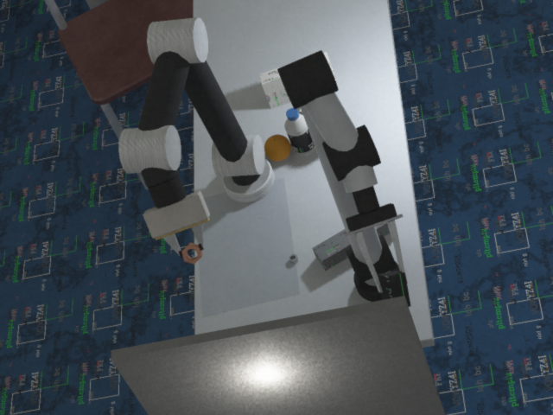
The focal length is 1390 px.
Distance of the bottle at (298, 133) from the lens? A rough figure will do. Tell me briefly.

I'd say 3.4 metres.

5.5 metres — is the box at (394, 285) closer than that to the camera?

Yes.

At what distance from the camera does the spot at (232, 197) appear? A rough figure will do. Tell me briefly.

About 3.4 metres from the camera.

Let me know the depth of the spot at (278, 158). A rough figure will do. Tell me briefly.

Somewhere near 3.4 metres.

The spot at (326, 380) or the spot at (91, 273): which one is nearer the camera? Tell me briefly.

The spot at (326, 380) is nearer the lens.

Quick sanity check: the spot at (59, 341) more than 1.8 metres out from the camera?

Yes.

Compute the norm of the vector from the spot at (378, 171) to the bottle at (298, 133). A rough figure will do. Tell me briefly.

About 0.2 metres, straight-line.

